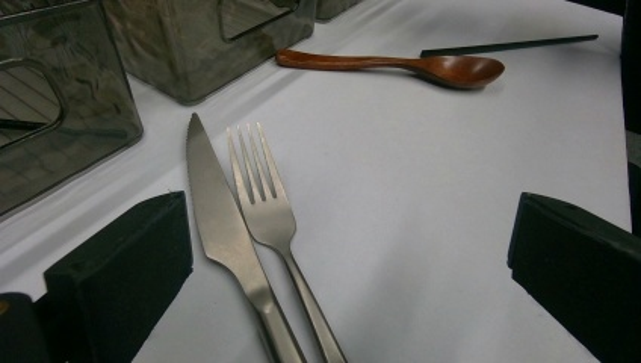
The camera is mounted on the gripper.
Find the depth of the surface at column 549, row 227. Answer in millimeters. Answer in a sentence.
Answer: From where the picture was taken, the surface at column 549, row 227 is about 71 millimeters away.
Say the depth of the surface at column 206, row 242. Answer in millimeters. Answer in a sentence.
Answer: Along the camera's viewing axis, the surface at column 206, row 242 is 148 millimeters out.
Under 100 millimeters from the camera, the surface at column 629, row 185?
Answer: no
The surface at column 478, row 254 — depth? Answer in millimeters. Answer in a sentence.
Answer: The surface at column 478, row 254 lies at roughly 167 millimeters from the camera.
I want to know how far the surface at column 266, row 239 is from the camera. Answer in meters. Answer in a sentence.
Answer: The distance between the lens and the surface at column 266, row 239 is 0.156 meters.
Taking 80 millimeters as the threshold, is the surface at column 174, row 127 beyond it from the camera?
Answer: yes
